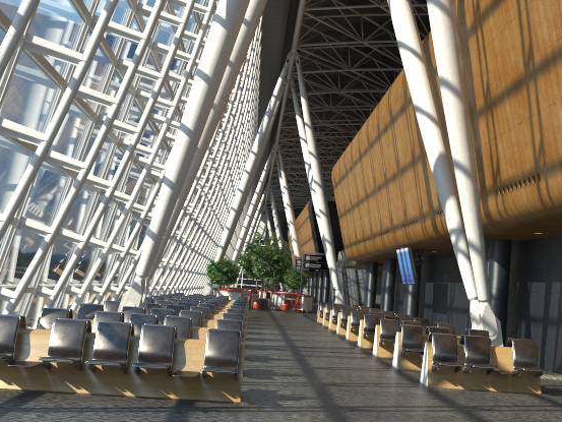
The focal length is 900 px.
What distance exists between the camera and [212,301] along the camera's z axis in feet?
86.8

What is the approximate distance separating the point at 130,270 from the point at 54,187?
29.9 ft

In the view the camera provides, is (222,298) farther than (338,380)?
Yes

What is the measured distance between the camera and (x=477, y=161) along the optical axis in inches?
755

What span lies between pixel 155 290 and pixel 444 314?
11626 mm

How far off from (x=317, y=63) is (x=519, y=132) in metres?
47.5

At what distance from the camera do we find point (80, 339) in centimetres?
1112

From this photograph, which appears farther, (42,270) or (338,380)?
(42,270)

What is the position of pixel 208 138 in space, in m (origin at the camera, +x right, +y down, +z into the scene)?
(-1.64, -1.64, 20.76)

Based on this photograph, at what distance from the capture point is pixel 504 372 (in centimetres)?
1413

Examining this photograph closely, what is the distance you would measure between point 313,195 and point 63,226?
37324 mm

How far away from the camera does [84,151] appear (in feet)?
55.3

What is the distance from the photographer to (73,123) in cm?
1572

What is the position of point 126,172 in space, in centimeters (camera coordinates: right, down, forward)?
(-377, -93, 2227)

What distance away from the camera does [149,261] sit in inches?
742

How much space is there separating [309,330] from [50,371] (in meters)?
19.7

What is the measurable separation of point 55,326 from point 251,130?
4449 cm

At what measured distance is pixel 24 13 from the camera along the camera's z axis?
29.0 feet

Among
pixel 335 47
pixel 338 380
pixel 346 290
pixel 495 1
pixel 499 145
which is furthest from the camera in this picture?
pixel 346 290

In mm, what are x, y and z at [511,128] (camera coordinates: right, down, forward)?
(4286, -1527, 16477)

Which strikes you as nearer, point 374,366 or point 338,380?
point 338,380

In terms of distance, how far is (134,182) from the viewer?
78.8 ft

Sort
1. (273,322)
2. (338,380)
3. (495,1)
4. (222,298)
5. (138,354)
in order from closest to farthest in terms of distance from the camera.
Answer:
(138,354) < (338,380) < (495,1) < (222,298) < (273,322)
